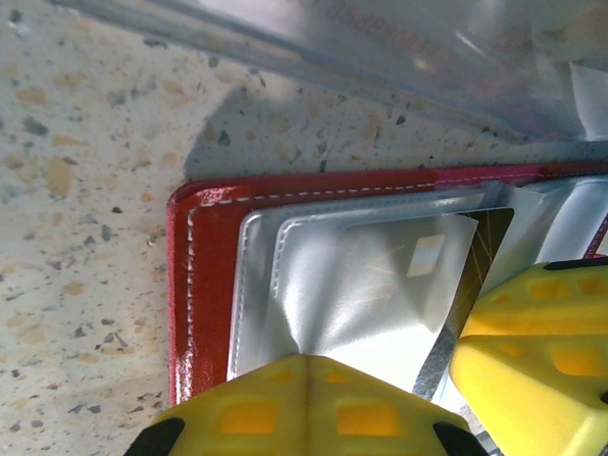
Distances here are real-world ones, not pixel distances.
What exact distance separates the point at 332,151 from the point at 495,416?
0.274 ft

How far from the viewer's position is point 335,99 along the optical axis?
0.07 meters

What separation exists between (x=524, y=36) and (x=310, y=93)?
0.05 metres

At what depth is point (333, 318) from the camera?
3.51 inches

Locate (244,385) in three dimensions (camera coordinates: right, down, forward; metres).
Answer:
(-0.011, 0.029, 0.074)

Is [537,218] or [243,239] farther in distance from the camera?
[537,218]

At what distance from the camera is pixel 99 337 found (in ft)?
0.23

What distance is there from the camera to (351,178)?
0.08 m

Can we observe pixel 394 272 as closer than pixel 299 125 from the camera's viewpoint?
No

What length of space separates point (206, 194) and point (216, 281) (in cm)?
1.7

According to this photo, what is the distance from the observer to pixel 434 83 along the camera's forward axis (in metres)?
0.08

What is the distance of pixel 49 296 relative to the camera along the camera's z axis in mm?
63

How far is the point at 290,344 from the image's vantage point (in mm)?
87

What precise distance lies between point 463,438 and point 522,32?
8.0cm

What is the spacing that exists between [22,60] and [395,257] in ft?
0.24

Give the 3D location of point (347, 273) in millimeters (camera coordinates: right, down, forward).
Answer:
(9, 10, 85)

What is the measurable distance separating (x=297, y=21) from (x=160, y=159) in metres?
0.03

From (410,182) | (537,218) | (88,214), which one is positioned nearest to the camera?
(88,214)

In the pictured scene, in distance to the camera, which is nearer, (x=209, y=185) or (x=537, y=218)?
(x=209, y=185)

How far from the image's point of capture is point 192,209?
64 millimetres

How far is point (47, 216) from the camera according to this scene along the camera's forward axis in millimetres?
57

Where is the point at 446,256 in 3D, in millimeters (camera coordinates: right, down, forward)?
(35, 7, 97)

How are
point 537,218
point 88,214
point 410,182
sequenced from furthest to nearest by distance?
point 537,218 → point 410,182 → point 88,214
